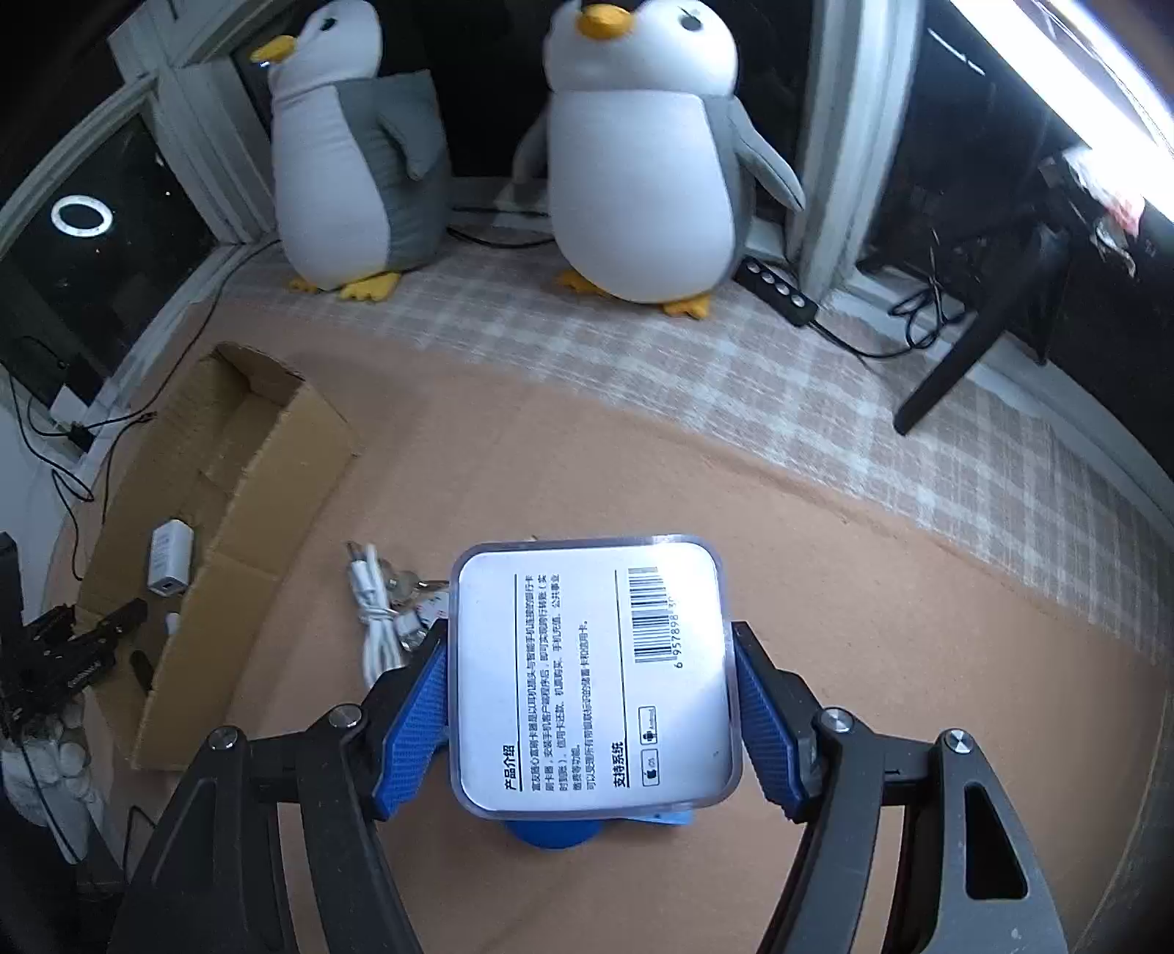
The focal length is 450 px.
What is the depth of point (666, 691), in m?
0.098
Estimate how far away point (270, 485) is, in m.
0.192
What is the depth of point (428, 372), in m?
0.275
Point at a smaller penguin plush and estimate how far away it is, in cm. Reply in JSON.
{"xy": [360, 153], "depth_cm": 22.5}
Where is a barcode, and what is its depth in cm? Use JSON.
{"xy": [654, 614], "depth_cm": 10.5}
